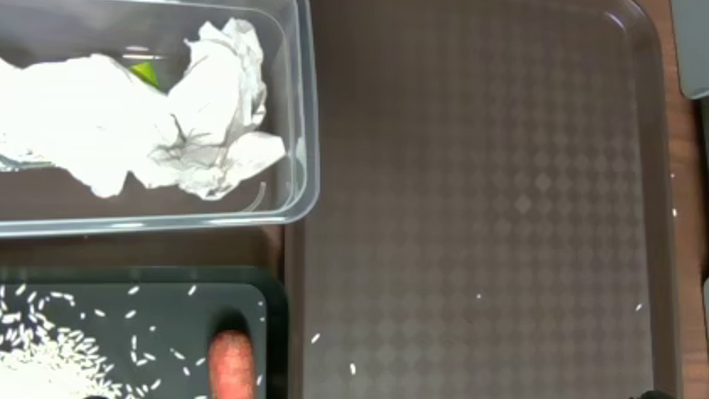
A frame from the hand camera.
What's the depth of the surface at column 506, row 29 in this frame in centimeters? 43.3 cm
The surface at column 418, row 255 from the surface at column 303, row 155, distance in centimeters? 13.6 cm
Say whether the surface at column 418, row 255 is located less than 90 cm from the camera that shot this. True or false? true
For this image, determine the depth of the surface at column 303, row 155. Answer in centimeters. 28.7 cm
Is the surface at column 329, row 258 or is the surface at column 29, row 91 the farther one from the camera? the surface at column 329, row 258
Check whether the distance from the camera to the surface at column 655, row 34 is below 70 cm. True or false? true
